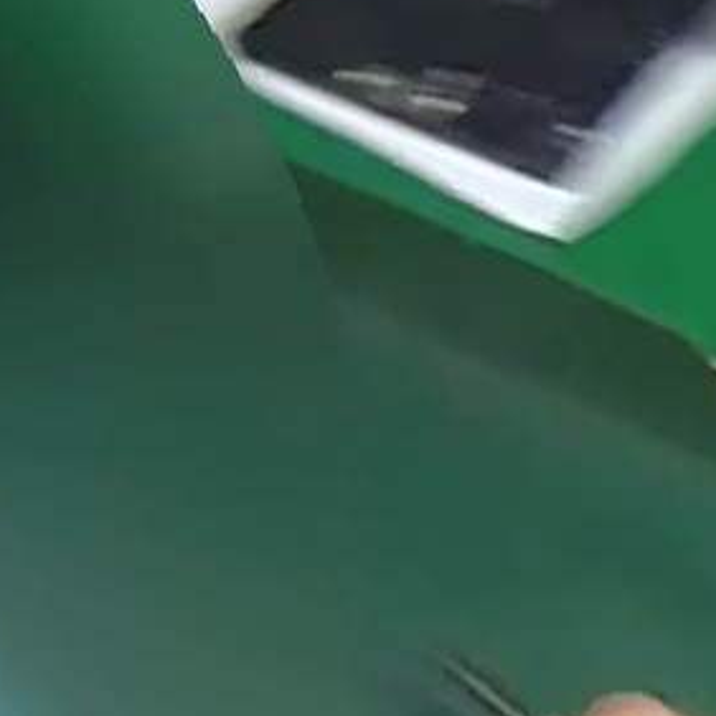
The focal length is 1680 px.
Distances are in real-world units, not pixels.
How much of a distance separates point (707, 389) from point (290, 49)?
0.234 metres

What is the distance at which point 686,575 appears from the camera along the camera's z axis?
0.478 meters

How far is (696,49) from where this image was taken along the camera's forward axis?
638mm

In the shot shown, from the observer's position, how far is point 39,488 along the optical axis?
0.505 metres

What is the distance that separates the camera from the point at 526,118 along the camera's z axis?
609mm

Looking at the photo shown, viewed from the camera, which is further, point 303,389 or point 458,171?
point 458,171

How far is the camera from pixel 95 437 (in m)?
0.512

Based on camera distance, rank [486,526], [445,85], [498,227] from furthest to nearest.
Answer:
[445,85], [498,227], [486,526]

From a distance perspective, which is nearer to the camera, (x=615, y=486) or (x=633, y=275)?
(x=615, y=486)

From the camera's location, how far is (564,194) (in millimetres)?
583

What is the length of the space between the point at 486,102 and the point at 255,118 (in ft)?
0.279

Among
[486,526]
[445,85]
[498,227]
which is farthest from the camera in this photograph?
[445,85]

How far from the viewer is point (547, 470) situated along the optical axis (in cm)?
50.1

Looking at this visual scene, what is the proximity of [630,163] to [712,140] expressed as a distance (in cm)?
3.1

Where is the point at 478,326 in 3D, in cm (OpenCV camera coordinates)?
(3.8, -1.0, 52.8)

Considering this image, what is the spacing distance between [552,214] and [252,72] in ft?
0.420

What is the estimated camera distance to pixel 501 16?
657 millimetres

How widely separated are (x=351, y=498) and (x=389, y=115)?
0.576 feet

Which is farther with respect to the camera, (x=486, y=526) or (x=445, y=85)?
(x=445, y=85)

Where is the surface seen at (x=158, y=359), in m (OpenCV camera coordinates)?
(-0.061, 0.000, 0.527)

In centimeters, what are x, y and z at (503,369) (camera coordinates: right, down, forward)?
(4.5, 0.3, 51.8)

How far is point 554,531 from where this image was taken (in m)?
0.491
